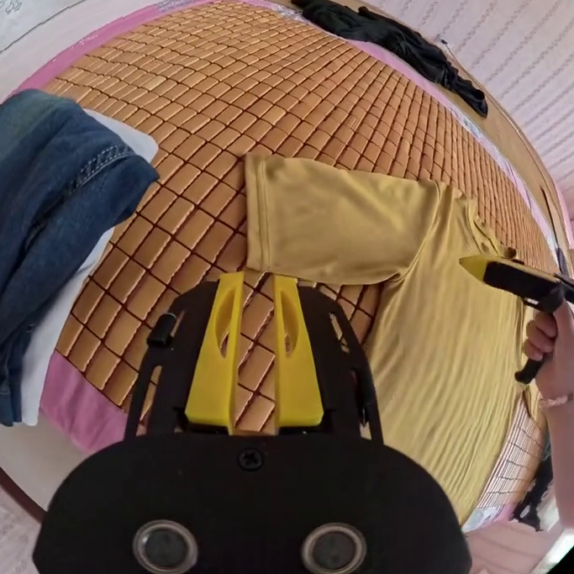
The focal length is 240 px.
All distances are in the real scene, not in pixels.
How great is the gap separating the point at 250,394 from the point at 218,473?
185mm

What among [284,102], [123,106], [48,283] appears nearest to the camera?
[48,283]

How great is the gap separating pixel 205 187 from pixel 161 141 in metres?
0.093

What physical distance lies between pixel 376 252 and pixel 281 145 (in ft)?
0.606

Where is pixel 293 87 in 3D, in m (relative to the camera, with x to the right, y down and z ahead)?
(0.021, -0.338, 0.318)

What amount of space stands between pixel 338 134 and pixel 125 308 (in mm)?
367

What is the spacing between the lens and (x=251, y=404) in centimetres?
21.6

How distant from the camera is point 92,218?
12.0 cm

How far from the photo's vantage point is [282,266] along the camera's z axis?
24.3 centimetres

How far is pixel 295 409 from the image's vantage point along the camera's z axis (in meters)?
0.065

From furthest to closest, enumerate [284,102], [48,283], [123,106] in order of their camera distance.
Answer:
[284,102]
[123,106]
[48,283]

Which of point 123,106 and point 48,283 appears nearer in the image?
point 48,283

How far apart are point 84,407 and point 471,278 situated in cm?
56.1

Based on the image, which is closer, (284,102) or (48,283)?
(48,283)

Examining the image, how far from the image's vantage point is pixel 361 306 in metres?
0.265

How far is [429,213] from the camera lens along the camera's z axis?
31.9 centimetres

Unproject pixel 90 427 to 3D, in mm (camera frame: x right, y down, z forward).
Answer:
(-189, 144, 159)

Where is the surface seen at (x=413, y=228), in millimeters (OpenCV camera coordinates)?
(179, -79, 303)

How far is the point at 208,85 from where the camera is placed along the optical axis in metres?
0.267

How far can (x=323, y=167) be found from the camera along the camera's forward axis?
280mm

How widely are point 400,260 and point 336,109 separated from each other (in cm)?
27.5

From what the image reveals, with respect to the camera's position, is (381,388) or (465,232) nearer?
(381,388)

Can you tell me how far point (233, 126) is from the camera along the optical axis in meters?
0.264
